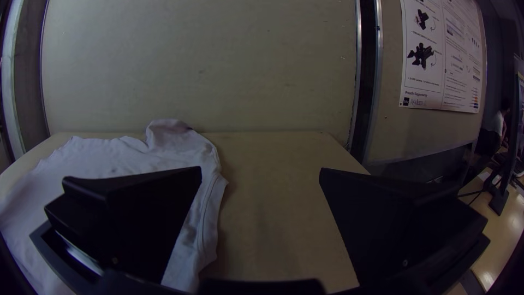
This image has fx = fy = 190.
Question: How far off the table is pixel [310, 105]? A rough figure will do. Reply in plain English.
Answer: Its height is 0.08 metres.

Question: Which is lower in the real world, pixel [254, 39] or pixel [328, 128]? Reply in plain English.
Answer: Pixel [328, 128] is lower.

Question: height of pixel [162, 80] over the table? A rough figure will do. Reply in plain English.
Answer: Its height is 0.16 metres.

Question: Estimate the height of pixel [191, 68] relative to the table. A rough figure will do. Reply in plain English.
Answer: It's 0.19 metres up.

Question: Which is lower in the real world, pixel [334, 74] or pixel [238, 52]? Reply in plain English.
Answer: It's pixel [334, 74].

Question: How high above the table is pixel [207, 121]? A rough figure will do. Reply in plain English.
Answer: Its height is 0.03 metres.

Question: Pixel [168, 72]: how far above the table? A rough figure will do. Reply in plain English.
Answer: Its height is 0.19 metres.

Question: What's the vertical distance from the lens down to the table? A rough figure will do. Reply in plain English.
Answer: It's 0.20 metres up.

